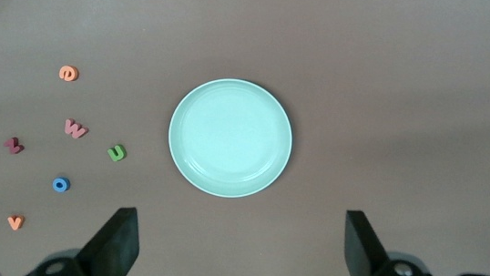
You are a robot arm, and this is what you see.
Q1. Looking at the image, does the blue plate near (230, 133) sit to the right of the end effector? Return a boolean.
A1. False

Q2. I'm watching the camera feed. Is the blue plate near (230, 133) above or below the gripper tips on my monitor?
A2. Above

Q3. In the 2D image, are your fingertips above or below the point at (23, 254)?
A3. Above

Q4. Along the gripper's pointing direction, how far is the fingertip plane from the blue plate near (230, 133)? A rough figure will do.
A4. About 17 in

